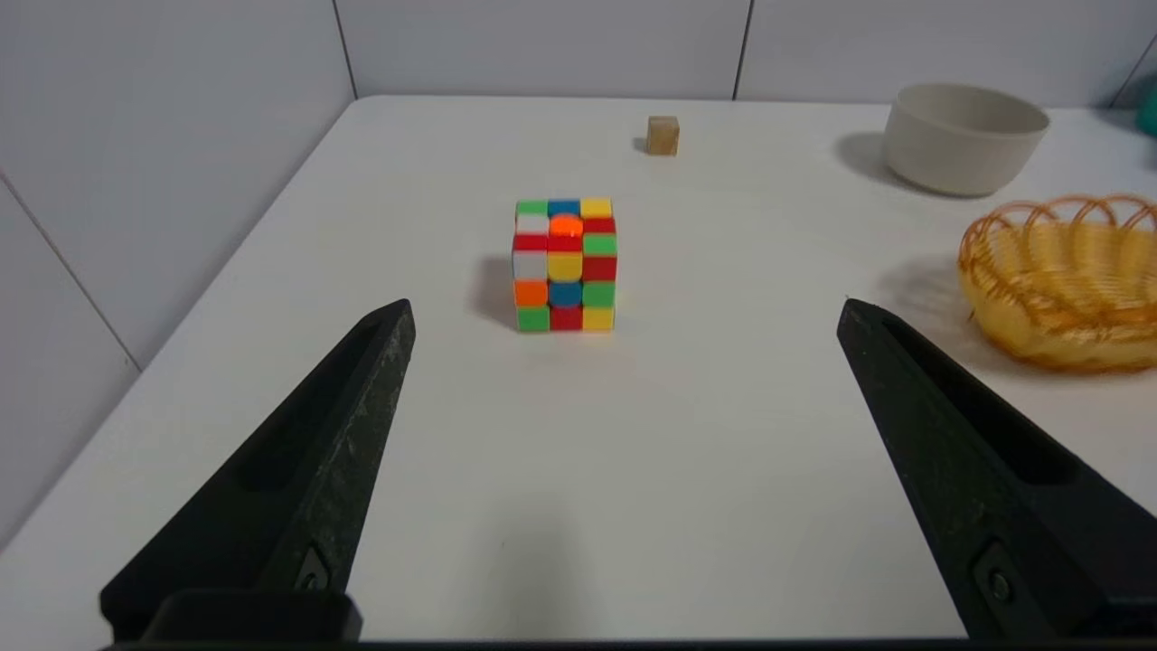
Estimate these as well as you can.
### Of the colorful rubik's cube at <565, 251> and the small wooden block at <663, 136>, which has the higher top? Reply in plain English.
The colorful rubik's cube is taller.

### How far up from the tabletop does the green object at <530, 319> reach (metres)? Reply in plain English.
It's 0.015 m tall.

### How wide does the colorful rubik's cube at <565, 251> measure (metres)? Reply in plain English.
Just about 0.054 m.

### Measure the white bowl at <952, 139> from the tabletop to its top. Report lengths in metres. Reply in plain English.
Its top is 0.058 m up.

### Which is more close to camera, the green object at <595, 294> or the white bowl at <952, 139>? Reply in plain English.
the green object

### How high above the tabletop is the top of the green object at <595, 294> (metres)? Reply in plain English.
It reaches 0.034 m.

